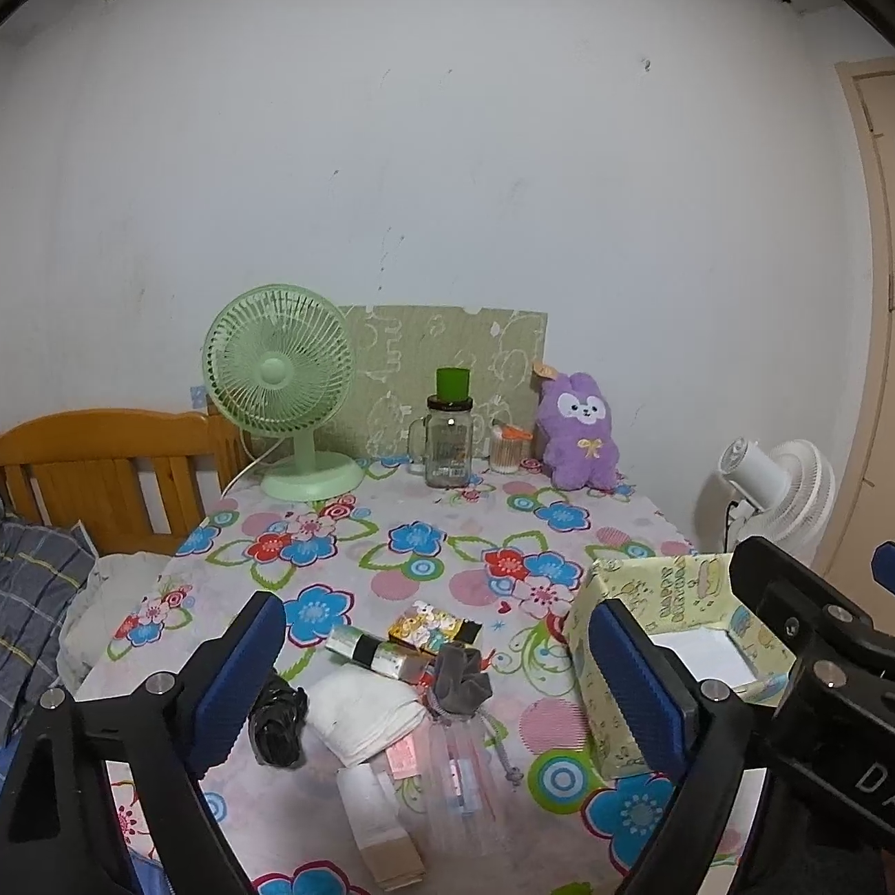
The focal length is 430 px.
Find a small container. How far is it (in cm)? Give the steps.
Location: (443, 461)
Edge pixels: (439, 487), (441, 368)
Size in the image = sqrt((441 - 439)^2 + (487 - 368)^2) = 119 px
Actual size ≈ 19.0 cm
Distance from the camera = focal length * actual size / size in the image = 430 * 19.0 / 119 = 68.7 cm
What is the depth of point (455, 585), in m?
0.46
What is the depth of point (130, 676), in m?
0.29
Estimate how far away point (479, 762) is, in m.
0.24
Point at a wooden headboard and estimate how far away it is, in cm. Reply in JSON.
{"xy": [80, 458], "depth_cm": 72.8}
